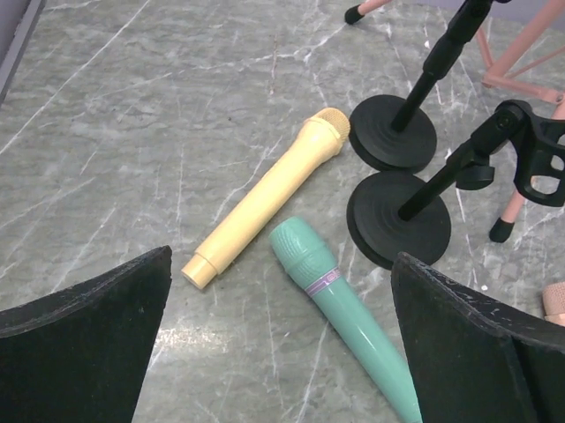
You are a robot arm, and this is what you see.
The teal microphone near (346, 304) appears at a camera distance of 330 mm.
The camera is separated from the spot at pixel (199, 400) by 312 mm.
Of the pair the spot at pixel (89, 404) and the spot at pixel (239, 354), the one farther out is the spot at pixel (239, 354).
